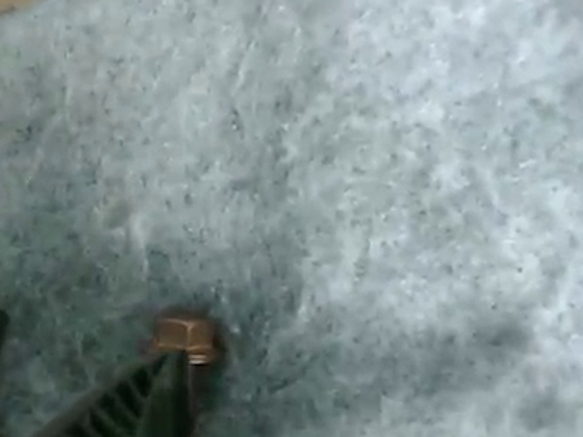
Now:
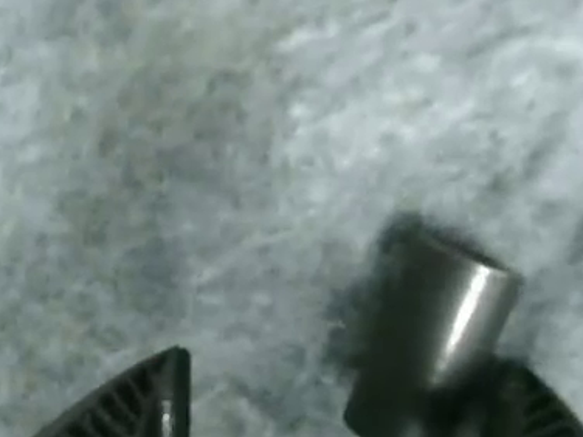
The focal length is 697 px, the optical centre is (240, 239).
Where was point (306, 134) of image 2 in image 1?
out of view
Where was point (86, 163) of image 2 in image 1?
out of view
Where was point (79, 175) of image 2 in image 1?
out of view
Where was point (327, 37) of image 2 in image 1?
out of view
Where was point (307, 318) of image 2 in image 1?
out of view
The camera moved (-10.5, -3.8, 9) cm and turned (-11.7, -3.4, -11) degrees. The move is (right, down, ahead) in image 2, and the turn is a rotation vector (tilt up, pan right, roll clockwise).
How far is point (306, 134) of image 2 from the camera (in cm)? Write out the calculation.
Same point in image 1: out of view, so can't triangulate
Estimated depth ≈ 12.1 cm
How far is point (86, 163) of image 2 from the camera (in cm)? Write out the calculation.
Same point in image 1: out of view, so can't triangulate
Estimated depth ≈ 13.8 cm
